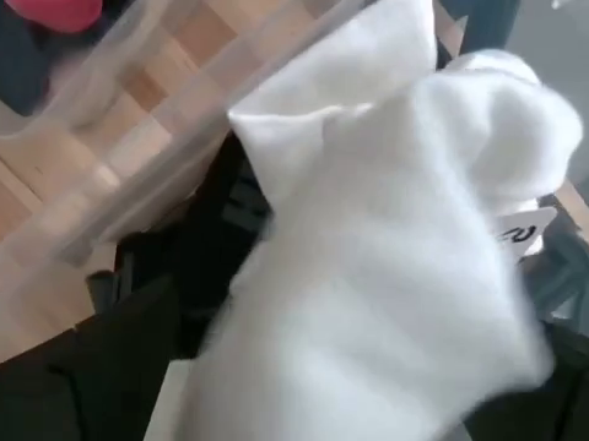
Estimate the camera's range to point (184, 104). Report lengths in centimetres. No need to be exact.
The camera is 24 cm from point (184, 104).
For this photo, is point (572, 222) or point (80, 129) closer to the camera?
Point (80, 129) is closer.
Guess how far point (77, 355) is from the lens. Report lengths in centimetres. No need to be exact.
The depth is 6 cm.
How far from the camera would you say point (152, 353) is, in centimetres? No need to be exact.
I'd say 8 cm.
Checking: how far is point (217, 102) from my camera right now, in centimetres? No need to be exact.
It's about 24 cm away.
